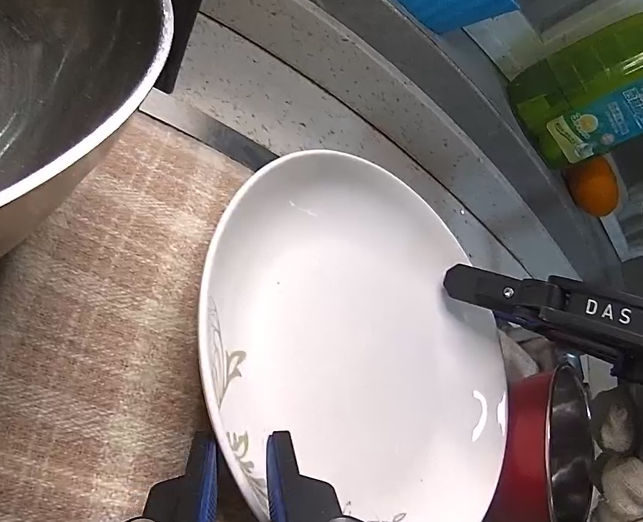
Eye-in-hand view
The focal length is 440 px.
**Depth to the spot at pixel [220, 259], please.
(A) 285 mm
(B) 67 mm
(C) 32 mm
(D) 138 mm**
D

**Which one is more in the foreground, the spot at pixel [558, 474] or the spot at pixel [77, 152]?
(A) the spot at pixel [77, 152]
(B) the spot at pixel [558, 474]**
A

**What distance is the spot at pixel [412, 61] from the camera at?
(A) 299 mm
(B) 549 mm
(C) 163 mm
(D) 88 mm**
A

